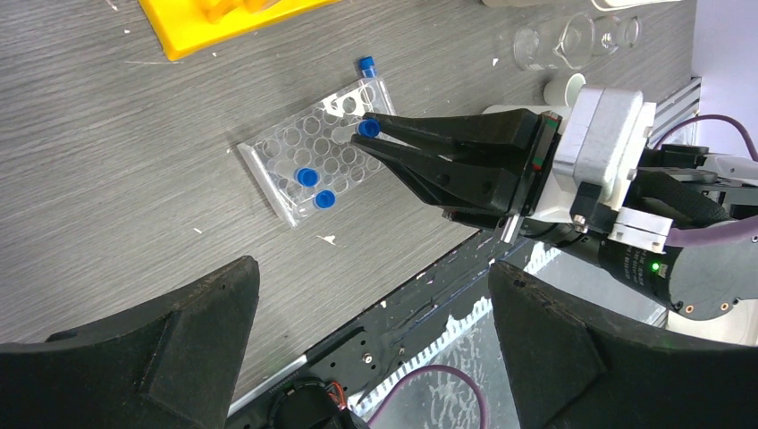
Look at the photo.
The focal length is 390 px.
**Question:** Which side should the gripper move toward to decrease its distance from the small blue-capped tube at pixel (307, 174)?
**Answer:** left

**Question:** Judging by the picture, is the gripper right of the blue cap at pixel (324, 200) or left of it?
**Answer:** right

